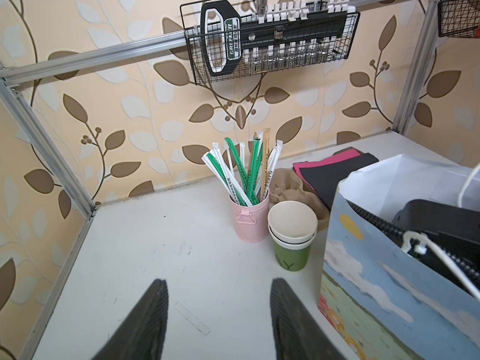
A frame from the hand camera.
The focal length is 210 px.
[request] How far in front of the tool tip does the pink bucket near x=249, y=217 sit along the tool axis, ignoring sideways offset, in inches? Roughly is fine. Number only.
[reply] 12
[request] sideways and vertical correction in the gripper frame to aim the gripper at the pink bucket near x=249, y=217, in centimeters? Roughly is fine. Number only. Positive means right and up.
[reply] 7, -21
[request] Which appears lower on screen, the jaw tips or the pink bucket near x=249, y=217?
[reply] the jaw tips
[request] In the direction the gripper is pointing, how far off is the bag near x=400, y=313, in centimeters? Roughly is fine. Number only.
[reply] 6
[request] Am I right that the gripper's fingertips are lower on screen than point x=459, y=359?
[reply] no
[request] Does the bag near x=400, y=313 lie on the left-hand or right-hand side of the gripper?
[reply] right
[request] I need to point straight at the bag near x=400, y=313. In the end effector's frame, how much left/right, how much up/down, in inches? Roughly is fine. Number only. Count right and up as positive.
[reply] 7, -5
